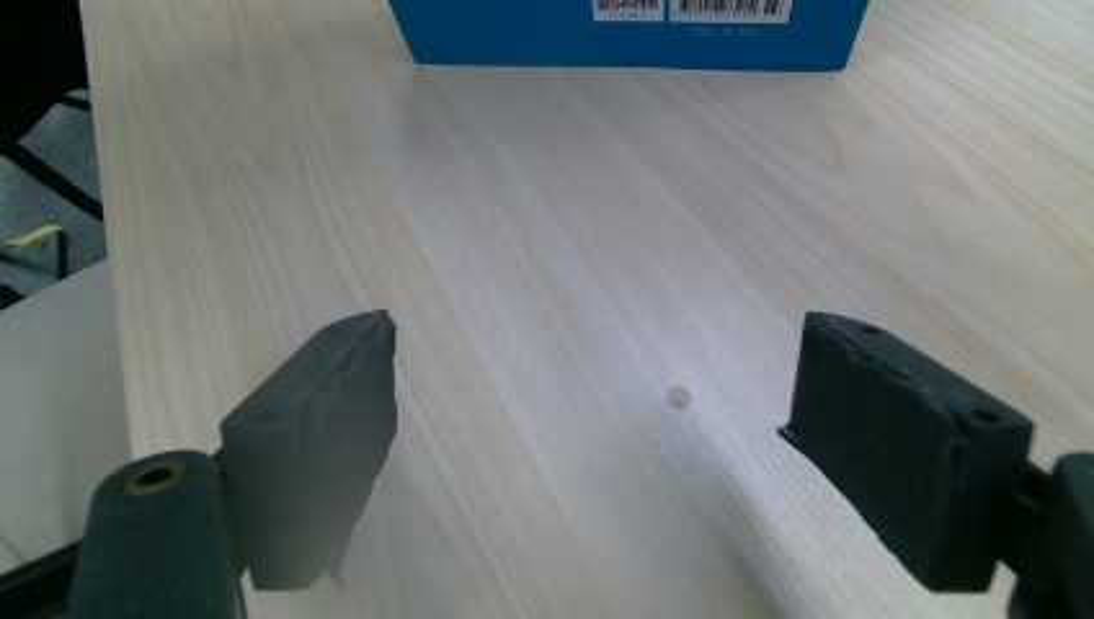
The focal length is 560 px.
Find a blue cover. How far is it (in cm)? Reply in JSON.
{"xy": [749, 34], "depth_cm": 19.5}
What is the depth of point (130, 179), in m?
0.239
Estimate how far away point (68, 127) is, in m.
1.478
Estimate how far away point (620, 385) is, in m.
0.157
